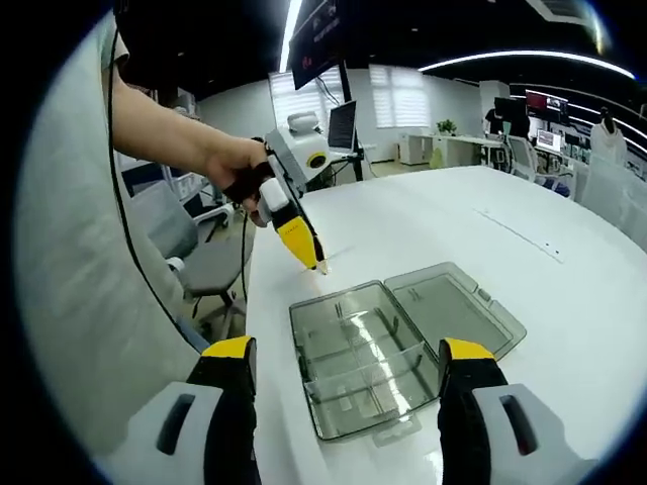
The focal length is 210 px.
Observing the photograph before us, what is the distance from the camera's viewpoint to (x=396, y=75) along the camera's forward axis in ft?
11.160

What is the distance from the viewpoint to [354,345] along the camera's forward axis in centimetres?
23.4

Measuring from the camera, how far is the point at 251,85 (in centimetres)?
286.8

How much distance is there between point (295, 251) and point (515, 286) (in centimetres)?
33.1

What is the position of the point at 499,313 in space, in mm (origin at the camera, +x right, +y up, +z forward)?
(195, -83, 197)

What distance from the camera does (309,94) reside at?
3211 millimetres

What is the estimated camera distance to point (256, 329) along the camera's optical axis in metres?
0.271

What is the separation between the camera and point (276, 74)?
2859mm

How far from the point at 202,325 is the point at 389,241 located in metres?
1.408

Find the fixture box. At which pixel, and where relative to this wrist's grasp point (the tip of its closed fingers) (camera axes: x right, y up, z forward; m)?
[359, 353], offset (0.011, -0.069, 0.096)

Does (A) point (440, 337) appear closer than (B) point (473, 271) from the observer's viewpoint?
Yes

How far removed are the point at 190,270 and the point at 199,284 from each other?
0.196 metres

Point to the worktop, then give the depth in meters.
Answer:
(505, 243), 0.350 meters

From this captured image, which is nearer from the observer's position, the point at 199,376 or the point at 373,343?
the point at 199,376

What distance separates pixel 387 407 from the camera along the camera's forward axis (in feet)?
0.525

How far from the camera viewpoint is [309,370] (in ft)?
0.690

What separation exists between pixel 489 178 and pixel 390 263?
788 millimetres

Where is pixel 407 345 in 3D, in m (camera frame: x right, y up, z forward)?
(0.075, -0.110, 0.209)
